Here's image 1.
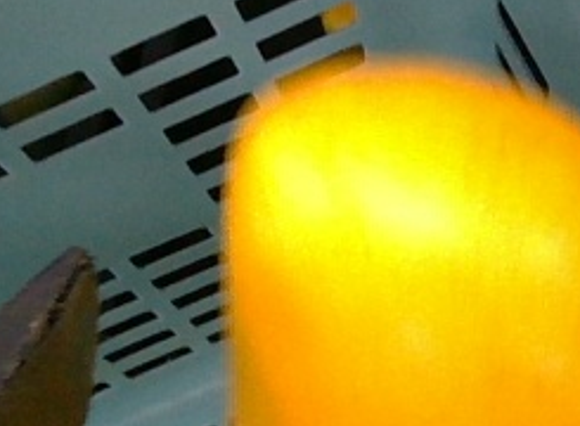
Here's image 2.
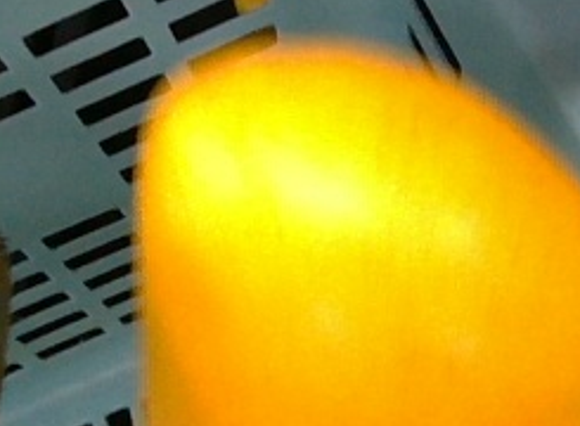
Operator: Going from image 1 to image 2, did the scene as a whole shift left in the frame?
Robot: yes
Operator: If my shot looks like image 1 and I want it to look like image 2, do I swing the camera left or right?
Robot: right
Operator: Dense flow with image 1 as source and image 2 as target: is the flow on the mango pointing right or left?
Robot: left
